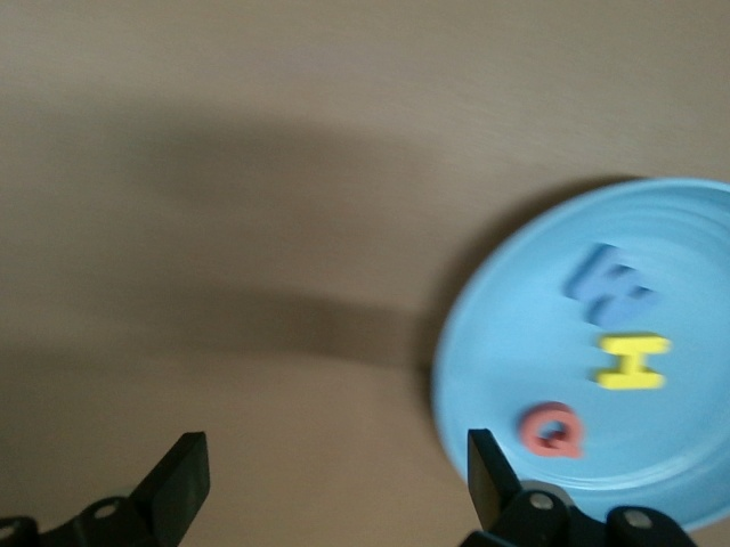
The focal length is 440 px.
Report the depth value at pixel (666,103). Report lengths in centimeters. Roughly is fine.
20

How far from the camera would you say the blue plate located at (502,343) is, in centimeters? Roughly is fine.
23

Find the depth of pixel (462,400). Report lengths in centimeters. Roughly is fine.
23

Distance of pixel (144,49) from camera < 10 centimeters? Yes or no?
No.

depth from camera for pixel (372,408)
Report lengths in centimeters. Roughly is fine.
25

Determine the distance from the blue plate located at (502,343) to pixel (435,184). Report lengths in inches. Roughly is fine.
4

